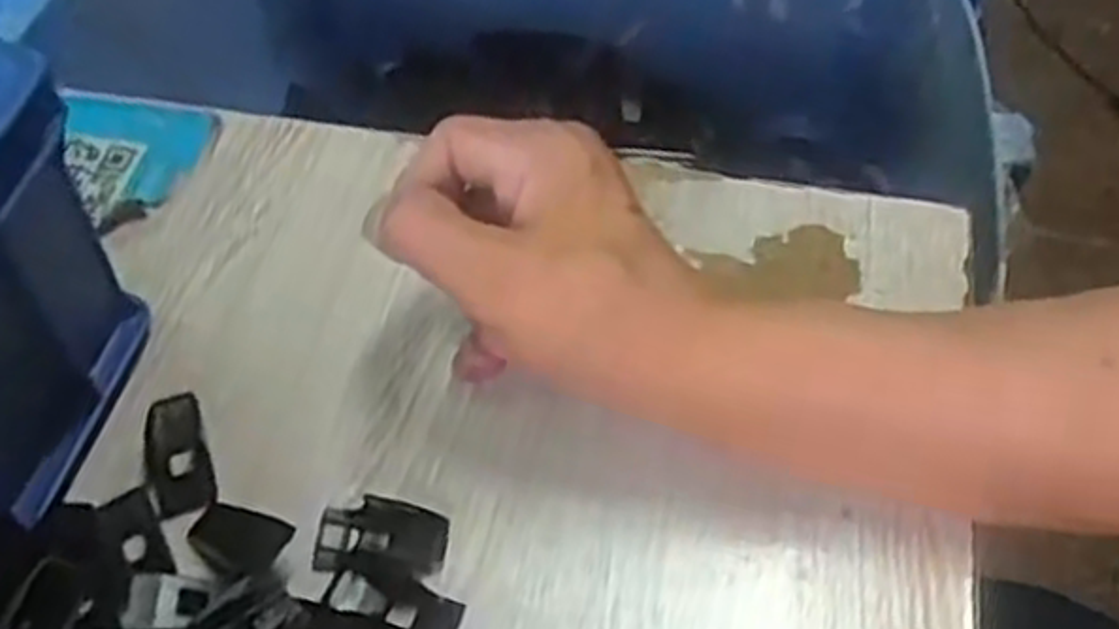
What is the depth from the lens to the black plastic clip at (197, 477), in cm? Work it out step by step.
Opposite edges: (161, 399), (188, 513)
True span across the line of sight ≈ 3.9 cm
Span in the image = √((188 − 161)² + (513 − 399)²) = 117 px
Focal length ≈ 1170 px
Depth = focal length × true span ÷ span in the image = 1170 × 3.9 ÷ 117 = 39.0 cm
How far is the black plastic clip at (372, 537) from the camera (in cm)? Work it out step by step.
Opposite edges: (318, 529), (449, 536)
True span across the line of sight ≈ 4.1 cm
Span in the image = √((449 − 318)² + (536 − 529)²) = 131 px
Depth = focal length × true span ÷ span in the image = 1170 × 4.1 ÷ 131 = 36.6 cm
